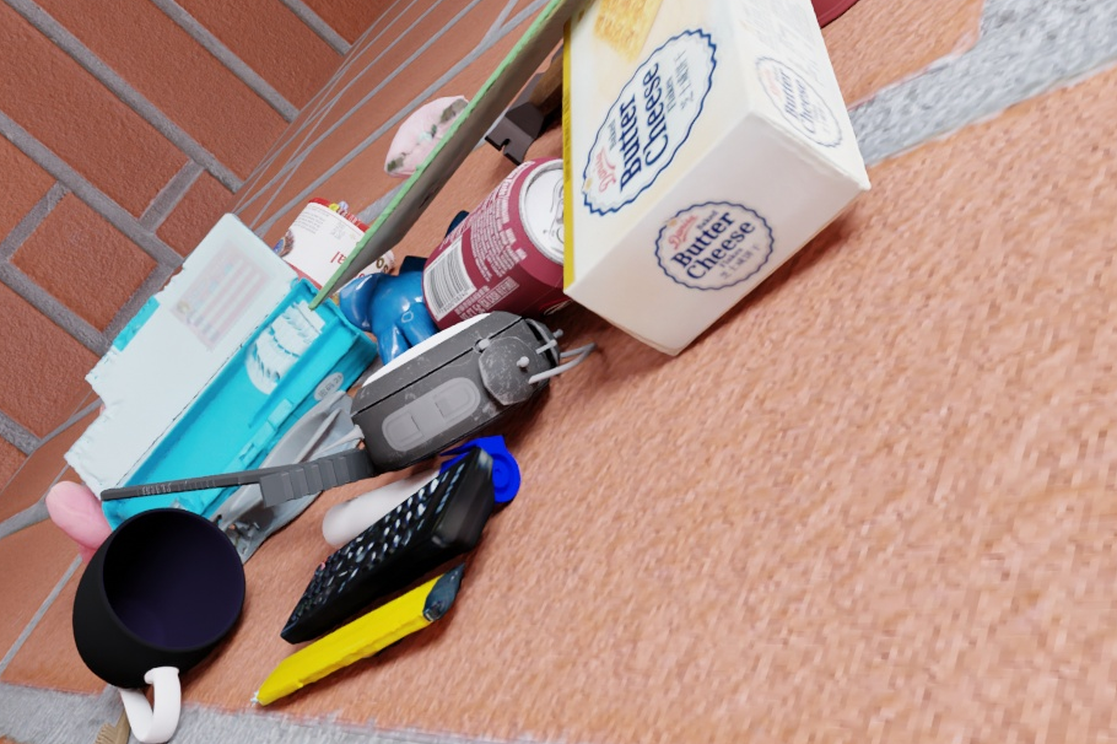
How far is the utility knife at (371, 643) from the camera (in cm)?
47.8
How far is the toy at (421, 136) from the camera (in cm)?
104.6
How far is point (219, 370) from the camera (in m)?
0.798
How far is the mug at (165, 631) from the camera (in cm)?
63.0
